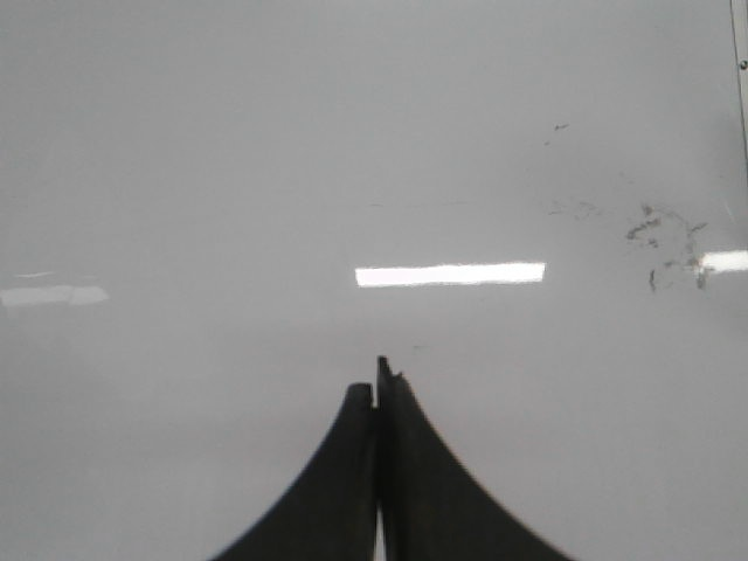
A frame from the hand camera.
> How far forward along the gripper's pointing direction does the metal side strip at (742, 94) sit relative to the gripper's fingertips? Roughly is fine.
313 mm
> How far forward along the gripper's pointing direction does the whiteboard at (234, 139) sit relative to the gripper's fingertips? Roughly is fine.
317 mm
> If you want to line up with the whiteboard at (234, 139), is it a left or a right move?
Left
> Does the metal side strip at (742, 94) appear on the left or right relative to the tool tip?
Right
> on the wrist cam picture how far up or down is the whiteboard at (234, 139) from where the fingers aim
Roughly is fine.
Up 12 mm
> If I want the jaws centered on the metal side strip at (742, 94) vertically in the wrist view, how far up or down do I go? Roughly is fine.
Up 43 mm
